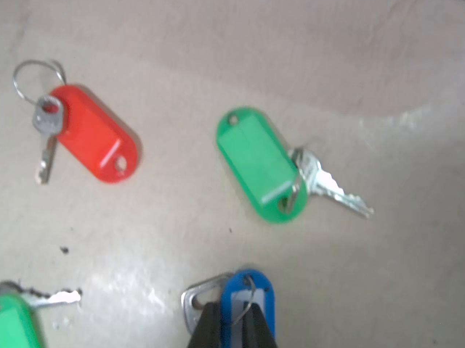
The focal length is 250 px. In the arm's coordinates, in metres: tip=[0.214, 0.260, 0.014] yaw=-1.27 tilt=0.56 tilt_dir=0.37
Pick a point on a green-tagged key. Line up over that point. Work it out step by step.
Green-tagged key: at (266, 173)
Going straight down, the gripper lands at: (233, 320)
Offset right in the picture ≈ 0.013 m
Offset up in the picture ≈ 0.053 m
Picture right, in the arm's axes = (cos(yaw), sin(yaw)) = (cos(-1.27), sin(-1.27)) = (0.296, -0.955)
Picture up, in the arm's axes = (-sin(yaw), cos(yaw)) = (0.955, 0.296)
Move = offset right * picture right + offset up * picture up = 0.013 * (0.296, -0.955) + 0.053 * (0.955, 0.296) = (0.054, 0.003) m
New position = tip + move = (0.214, 0.260) + (0.054, 0.003) = (0.268, 0.263) m
Length of the move = sqrt(0.054^2 + 0.003^2) = 0.054 m
Lined up before moving (within 0.02 m)? 0.054 >= 0.02, so no
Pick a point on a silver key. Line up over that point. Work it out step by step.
Silver key: at (48, 121)
Going straight down, the gripper lands at: (233, 320)
Offset right in the picture ≈ -0.079 m
Offset up in the picture ≈ 0.073 m
Picture right, in the arm's axes = (cos(yaw), sin(yaw)) = (cos(-1.27), sin(-1.27)) = (0.296, -0.955)
Picture up, in the arm's axes = (-sin(yaw), cos(yaw)) = (0.955, 0.296)
Move = offset right * picture right + offset up * picture up = -0.079 * (0.296, -0.955) + 0.073 * (0.955, 0.296) = (0.046, 0.097) m
New position = tip + move = (0.214, 0.260) + (0.046, 0.097) = (0.260, 0.357) m
Length of the move = sqrt(0.046^2 + 0.097^2) = 0.107 m
Lined up before moving (within 0.02 m)? 0.107 >= 0.02, so no
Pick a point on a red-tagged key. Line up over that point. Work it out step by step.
Red-tagged key: at (94, 138)
Going straight down, the gripper lands at: (233, 320)
Offset right in the picture ≈ -0.060 m
Offset up in the picture ≈ 0.067 m
Picture right, in the arm's axes = (cos(yaw), sin(yaw)) = (cos(-1.27), sin(-1.27)) = (0.296, -0.955)
Picture up, in the arm's axes = (-sin(yaw), cos(yaw)) = (0.955, 0.296)
Move = offset right * picture right + offset up * picture up = -0.060 * (0.296, -0.955) + 0.067 * (0.955, 0.296) = (0.046, 0.077) m
New position = tip + move = (0.214, 0.260) + (0.046, 0.077) = (0.260, 0.337) m
Length of the move = sqrt(0.046^2 + 0.077^2) = 0.090 m
Lined up before moving (within 0.02 m)? 0.090 >= 0.02, so no
